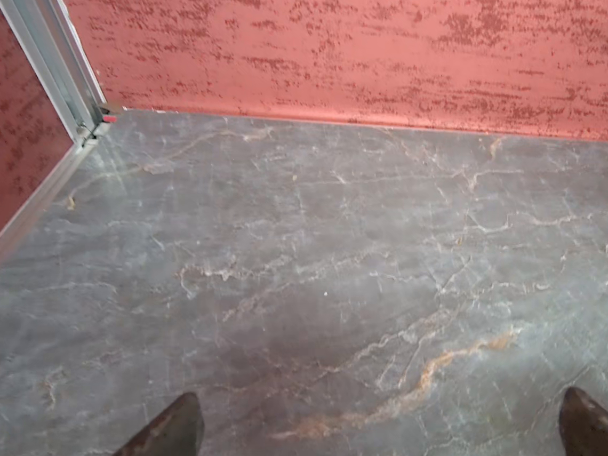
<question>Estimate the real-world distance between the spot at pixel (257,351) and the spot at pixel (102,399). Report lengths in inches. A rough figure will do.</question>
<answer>3</answer>
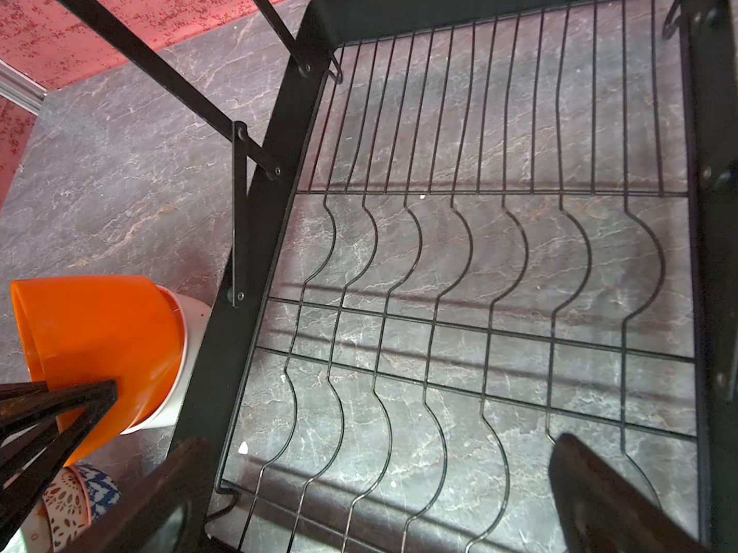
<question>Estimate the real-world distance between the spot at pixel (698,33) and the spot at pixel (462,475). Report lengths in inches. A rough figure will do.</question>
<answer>11</answer>
